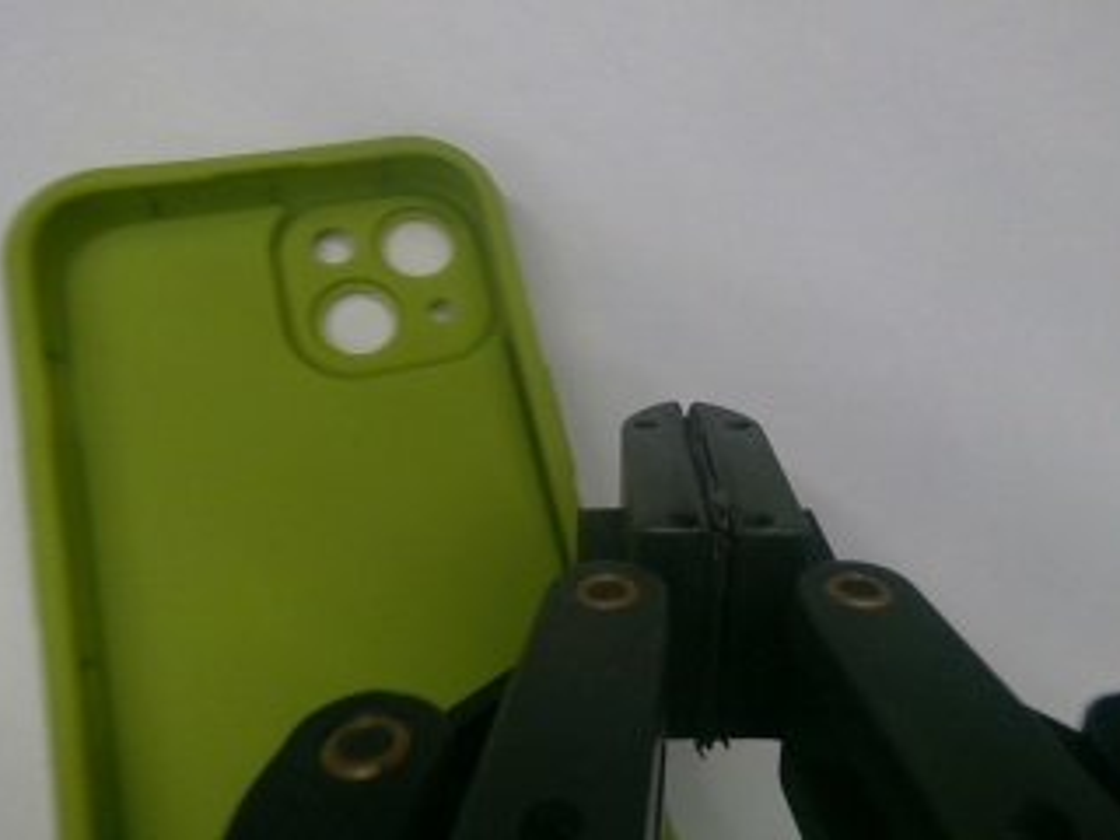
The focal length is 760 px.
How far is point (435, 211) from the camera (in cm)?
14.5
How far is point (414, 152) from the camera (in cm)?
13.8
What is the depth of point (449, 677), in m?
0.119
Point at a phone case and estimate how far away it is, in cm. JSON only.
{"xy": [302, 477], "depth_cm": 12.6}
